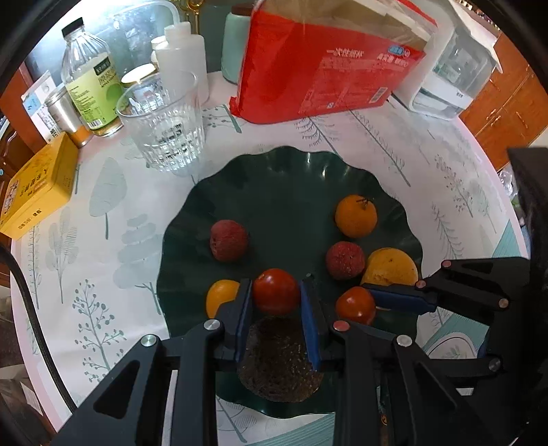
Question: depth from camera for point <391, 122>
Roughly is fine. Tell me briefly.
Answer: In this image, the depth of point <391, 122> is roughly 11 in.

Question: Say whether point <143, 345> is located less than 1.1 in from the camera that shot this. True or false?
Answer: False

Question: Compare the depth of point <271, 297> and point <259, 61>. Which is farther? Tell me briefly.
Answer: In this photo, of point <271, 297> and point <259, 61>, the more distant one is point <259, 61>.

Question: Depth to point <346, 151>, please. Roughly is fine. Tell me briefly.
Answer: Point <346, 151> lies at roughly 10 in from the camera.

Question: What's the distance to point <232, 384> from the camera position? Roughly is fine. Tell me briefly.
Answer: From the lens, point <232, 384> is about 5 in away.

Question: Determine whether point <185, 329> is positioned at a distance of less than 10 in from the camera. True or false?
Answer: True

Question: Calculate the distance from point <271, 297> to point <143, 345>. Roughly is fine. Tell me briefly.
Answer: The estimated distance from point <143, 345> to point <271, 297> is 3 in.

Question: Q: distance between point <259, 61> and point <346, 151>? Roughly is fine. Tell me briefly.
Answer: The 3D distance between point <259, 61> and point <346, 151> comes to 6 in.

